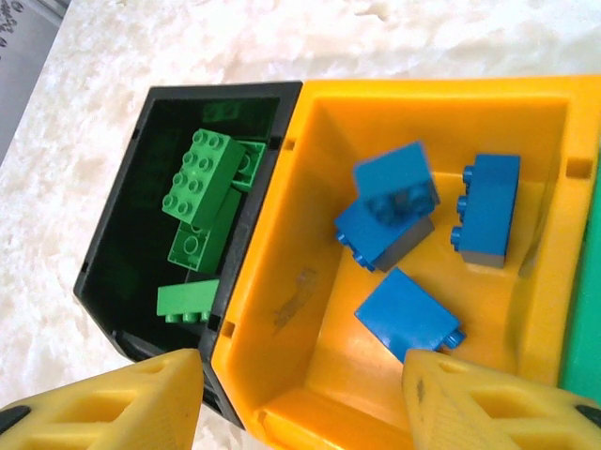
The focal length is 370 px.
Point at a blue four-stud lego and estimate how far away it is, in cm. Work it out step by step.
Pixel: (395, 185)
Opposite edges: (359, 197), (430, 175)
Apparent size = sqrt((430 - 359)^2 + (197 - 175)^2) = 74 px
Actual size: about 3.2 cm
Depth = focal length * actual size / apparent size = 370 * 3.2 / 74 = 16.0 cm
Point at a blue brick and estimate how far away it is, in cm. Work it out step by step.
Pixel: (399, 311)
Opposite edges: (374, 291), (438, 348)
Apparent size = sqrt((438 - 374)^2 + (348 - 291)^2) = 86 px
Actual size: about 3.8 cm
Depth = focal length * actual size / apparent size = 370 * 3.8 / 86 = 16.3 cm
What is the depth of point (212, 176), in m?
0.241
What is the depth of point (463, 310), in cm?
18.9
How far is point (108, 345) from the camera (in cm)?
31.2
